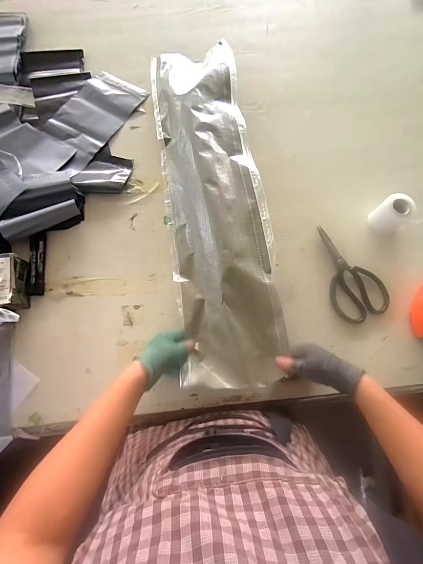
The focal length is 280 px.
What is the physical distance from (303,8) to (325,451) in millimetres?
1268

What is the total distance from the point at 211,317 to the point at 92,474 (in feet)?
0.963

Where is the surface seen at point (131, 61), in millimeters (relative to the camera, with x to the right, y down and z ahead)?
(-224, -618, 774)

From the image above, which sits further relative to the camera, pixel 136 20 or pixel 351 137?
pixel 136 20

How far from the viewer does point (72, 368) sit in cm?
54.0

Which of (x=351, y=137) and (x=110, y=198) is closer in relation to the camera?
(x=110, y=198)

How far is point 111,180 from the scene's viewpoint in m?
0.636

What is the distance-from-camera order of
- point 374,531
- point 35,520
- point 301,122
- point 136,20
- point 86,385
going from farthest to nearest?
point 136,20 > point 301,122 > point 86,385 > point 35,520 > point 374,531

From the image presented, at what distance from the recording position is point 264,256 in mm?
545

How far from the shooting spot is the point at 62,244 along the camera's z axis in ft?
1.994

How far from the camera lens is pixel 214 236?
537 millimetres

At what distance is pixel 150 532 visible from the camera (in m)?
0.211

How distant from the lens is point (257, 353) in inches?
19.71

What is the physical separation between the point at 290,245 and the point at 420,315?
28.4cm

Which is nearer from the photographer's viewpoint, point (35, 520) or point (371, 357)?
point (35, 520)

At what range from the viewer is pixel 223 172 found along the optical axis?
58.7 centimetres

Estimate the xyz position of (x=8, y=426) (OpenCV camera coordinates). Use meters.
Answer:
(-0.367, 0.260, 0.501)

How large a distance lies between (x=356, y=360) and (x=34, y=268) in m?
0.683

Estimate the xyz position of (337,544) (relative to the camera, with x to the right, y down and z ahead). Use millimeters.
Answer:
(91, 189, 200)

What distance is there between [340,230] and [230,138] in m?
0.324

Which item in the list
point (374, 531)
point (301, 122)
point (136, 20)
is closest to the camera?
point (374, 531)

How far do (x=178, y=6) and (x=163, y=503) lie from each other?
117.1 centimetres

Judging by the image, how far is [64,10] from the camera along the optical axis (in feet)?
2.690
